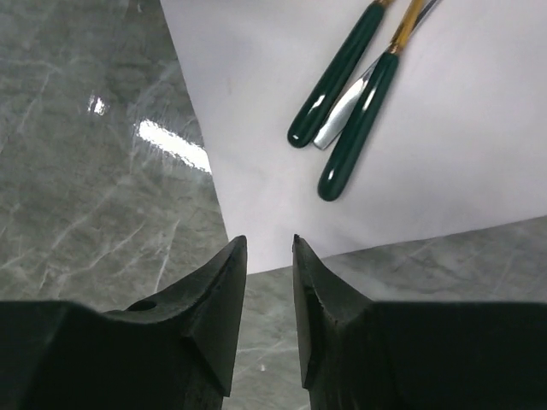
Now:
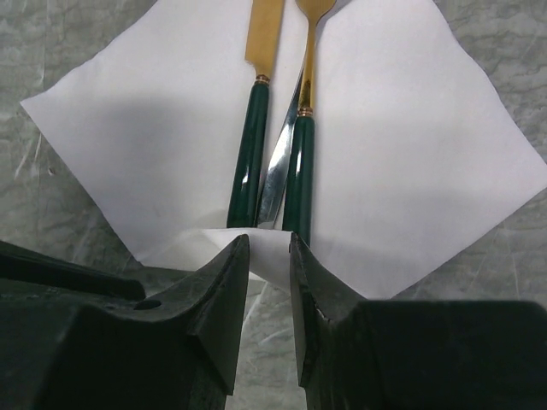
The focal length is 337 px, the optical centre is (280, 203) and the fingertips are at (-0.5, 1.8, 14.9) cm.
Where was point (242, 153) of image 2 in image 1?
[327, 74]
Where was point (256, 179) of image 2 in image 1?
[328, 106]
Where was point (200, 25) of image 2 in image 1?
out of view
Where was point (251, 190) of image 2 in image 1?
[320, 114]
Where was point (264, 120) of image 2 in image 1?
[363, 45]
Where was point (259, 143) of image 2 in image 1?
[348, 70]
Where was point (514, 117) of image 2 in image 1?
out of view
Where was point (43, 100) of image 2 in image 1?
out of view
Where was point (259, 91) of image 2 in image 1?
[374, 11]
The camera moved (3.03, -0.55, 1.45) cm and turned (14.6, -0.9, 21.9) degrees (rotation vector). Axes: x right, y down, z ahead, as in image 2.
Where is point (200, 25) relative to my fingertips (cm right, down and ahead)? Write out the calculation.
Match in image 1: out of view, so can't triangulate
Depth ≈ 18.0 cm
Right of the camera = (x − centre x) × depth / focal length = (200 − 280) × 18.0 / 337 = -4.3 cm
Down from the camera = (y − centre y) × depth / focal length = (25 − 203) × 18.0 / 337 = -9.5 cm
Offset = (right, down, depth) − fingertips = (-4.3, -9.5, 18.0) − (-0.5, 1.8, 14.9) = (-3.8, -11.3, 3.1) cm
Would closing now pinch that exact spot? no
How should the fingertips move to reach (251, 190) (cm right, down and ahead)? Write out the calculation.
Match in image 1: (320, 114)
Lens distortion: small
With the camera's turn undone = (320, 114) rotated by (-14.6, 0.9, -21.9) degrees = (305, 191)
Disparity in x = 305 − 251 = 54 px
Pixels from centre = 305 − 280 = 25 px
Depth = (focal length × move right − pixels from centre × move ahead) / disparity = (337 × 3.03 − 25 × 1.45) / 54 = (1021.11 − 36.25) / 54 = 984.86 / 54 = 18.2 cm
Right of the camera = (x − centre x) × depth / focal length = (251 − 280) × 18.2 / 337 = -1.6 cm
Down from the camera = (y − centre y) × depth / focal length = (190 − 203) × 18.2 / 337 = -0.7 cm
Offset = (right, down, depth) − fingertips = (-1.6, -0.7, 18.2) − (-0.5, 1.8, 14.9) = (-1.1, -2.5, 3.3) cm
Would closing now pinch that exact spot? no
